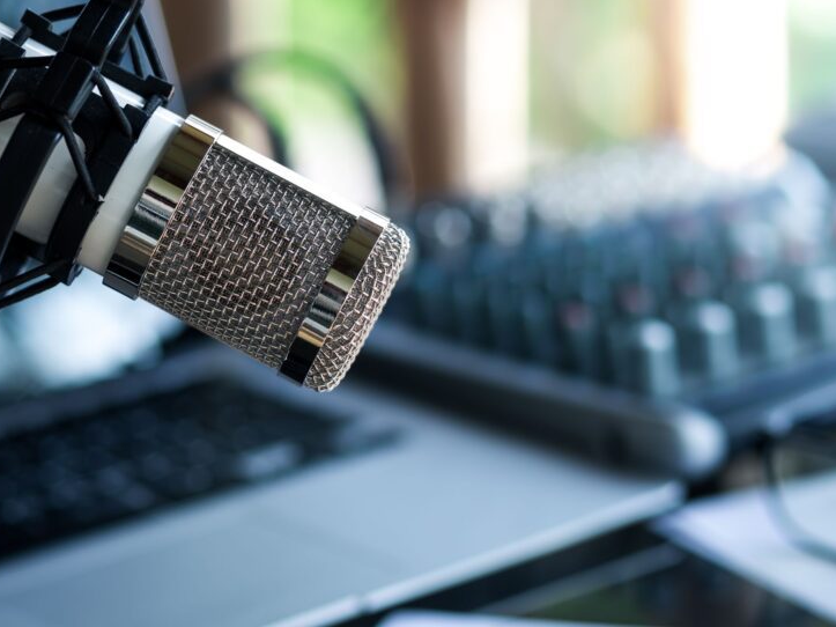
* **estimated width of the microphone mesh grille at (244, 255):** 4.9 centimetres
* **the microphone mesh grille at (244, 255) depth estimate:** 50.4 centimetres
